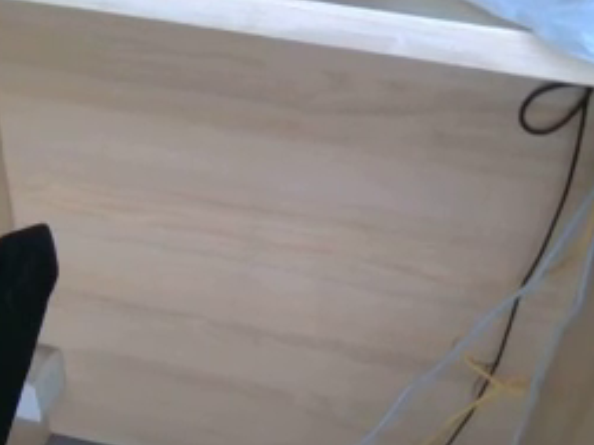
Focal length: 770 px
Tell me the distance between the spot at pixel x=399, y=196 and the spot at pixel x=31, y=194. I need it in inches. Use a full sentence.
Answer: The distance from the spot at pixel x=399, y=196 to the spot at pixel x=31, y=194 is 17.3 inches.
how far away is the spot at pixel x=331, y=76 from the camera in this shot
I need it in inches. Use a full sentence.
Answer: The spot at pixel x=331, y=76 is at a depth of 30.9 inches.
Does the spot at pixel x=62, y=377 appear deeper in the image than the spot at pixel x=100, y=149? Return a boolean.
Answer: true
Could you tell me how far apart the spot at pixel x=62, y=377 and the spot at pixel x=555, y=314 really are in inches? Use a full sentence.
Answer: The distance separating the spot at pixel x=62, y=377 and the spot at pixel x=555, y=314 is roughly 26.3 inches.
